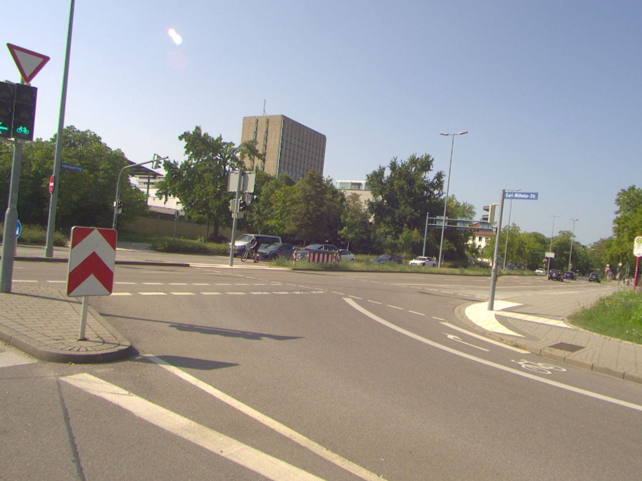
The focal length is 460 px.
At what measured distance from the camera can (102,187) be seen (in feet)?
112

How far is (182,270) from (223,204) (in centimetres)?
2883

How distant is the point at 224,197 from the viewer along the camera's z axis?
48370mm

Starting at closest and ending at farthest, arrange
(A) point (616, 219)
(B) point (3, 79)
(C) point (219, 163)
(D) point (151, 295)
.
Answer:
(B) point (3, 79)
(D) point (151, 295)
(C) point (219, 163)
(A) point (616, 219)

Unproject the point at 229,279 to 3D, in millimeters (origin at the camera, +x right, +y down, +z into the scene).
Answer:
(-2974, 1248, 15183)

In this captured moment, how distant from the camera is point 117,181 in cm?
3448

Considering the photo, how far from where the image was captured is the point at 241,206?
2221 centimetres

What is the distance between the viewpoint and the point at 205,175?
150 ft

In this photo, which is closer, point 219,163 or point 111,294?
point 111,294

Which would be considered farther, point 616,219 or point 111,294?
point 616,219

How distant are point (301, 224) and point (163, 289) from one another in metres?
52.5

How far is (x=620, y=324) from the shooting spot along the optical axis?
37.4 feet

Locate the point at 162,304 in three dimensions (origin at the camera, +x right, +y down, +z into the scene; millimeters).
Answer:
(-3068, 1197, 9041)

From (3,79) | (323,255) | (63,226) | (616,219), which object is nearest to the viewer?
(3,79)

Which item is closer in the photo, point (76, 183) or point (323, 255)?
point (323, 255)

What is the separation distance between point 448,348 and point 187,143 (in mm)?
43856

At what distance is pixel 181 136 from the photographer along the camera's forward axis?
47.5m

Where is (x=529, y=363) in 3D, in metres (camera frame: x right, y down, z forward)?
(3.62, 2.06, 7.70)

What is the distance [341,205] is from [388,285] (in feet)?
187

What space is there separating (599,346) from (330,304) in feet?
20.2

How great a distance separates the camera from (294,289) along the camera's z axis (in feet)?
44.6

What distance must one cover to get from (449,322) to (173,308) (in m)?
6.43

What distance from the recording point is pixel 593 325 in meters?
11.5
